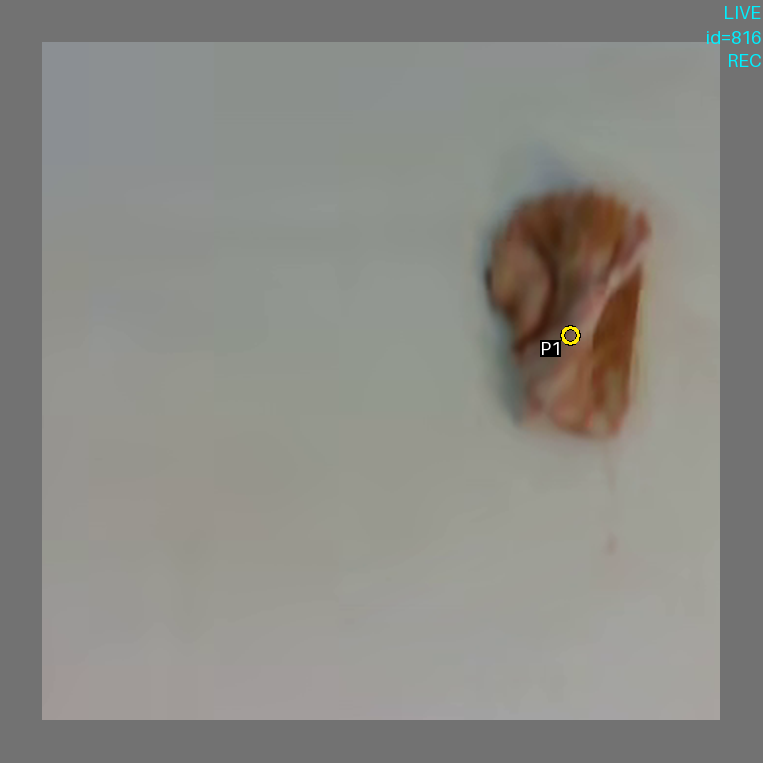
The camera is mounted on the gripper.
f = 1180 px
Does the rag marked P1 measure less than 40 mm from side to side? no
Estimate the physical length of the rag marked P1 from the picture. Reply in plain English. The span of the rag marked P1 along its longest direction is 102 mm.
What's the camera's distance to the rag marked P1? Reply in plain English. The depth of the rag marked P1 is 475 mm.
